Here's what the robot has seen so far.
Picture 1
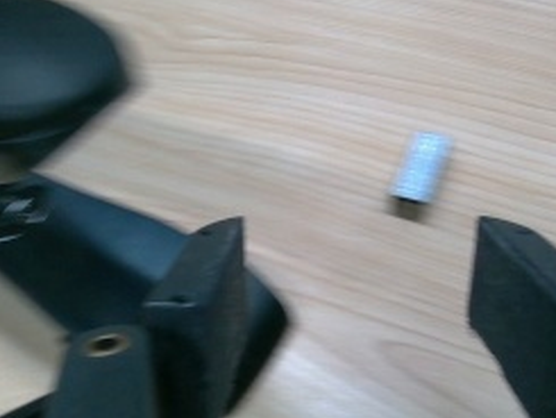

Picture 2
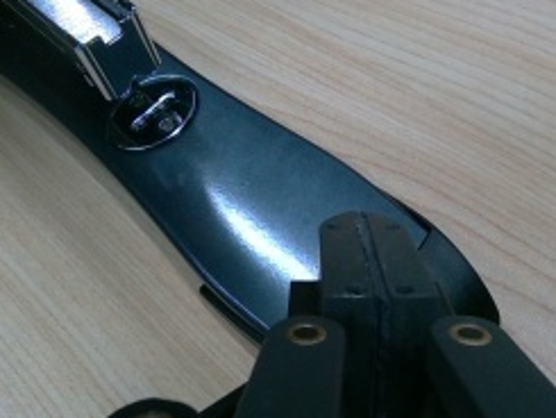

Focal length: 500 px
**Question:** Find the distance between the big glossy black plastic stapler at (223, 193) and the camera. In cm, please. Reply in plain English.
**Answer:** Somewhere near 13.2 centimeters.

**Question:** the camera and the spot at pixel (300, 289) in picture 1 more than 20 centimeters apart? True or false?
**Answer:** false

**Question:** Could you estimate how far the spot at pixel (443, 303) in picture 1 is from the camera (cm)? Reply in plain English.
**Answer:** Maybe 15.2 centimeters.

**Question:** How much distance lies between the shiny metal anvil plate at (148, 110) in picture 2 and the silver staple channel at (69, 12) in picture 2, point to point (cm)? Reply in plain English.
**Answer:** It comes to 3.1 centimeters.

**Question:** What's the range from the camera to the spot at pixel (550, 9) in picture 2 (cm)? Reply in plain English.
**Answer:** Maybe 16.6 centimeters.

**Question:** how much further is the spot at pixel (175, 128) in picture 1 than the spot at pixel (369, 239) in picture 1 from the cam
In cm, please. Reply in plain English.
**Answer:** About 5.7 centimeters further away.

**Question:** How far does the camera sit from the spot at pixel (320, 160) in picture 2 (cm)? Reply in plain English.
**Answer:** 12.8 centimeters, roughly.

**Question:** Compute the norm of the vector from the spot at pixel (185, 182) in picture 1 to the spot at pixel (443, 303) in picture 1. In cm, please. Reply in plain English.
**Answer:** Roughly 11.2 centimeters.

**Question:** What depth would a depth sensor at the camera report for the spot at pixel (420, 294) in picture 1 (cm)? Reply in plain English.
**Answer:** That's 15.5 centimeters.

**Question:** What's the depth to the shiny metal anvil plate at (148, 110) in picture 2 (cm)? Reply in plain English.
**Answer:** Roughly 14.5 centimeters from the viewpoint.

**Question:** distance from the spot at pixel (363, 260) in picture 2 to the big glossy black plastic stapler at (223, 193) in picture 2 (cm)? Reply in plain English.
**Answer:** Somewhere around 5.9 centimeters.

